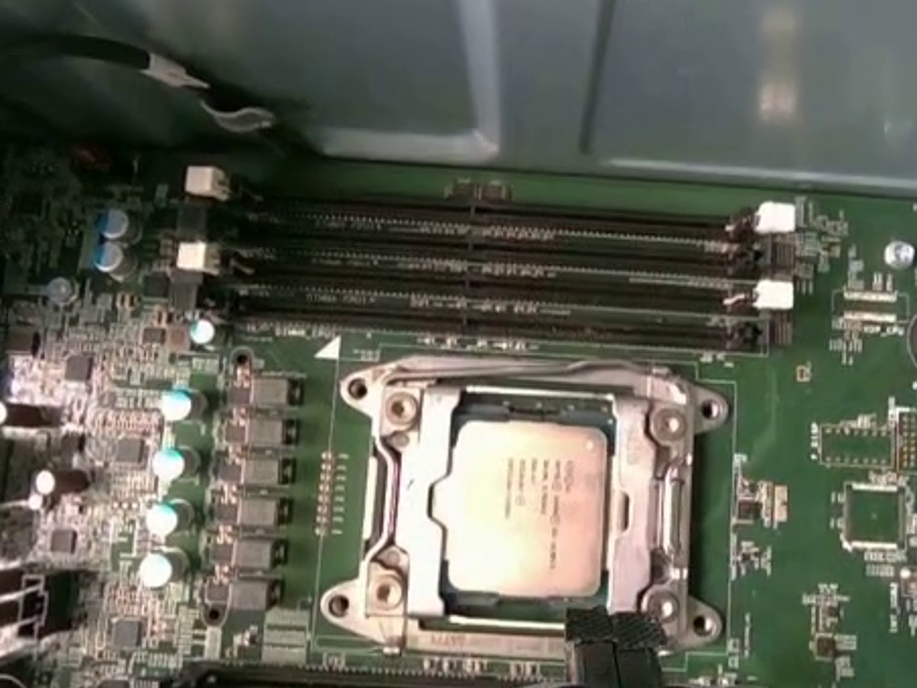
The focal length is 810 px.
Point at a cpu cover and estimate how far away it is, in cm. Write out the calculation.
Pixel: (658, 504)
Edges: (367, 498), (690, 509)
Size in the image = sqrt((690 - 367)^2 + (509 - 498)^2) = 323 px
True size ≈ 8.3 cm
Depth = focal length * true size / size in the image = 810 * 8.3 / 323 = 20.8 cm
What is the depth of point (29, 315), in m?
0.214
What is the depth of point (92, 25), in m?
0.165
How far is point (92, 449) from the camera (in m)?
0.209
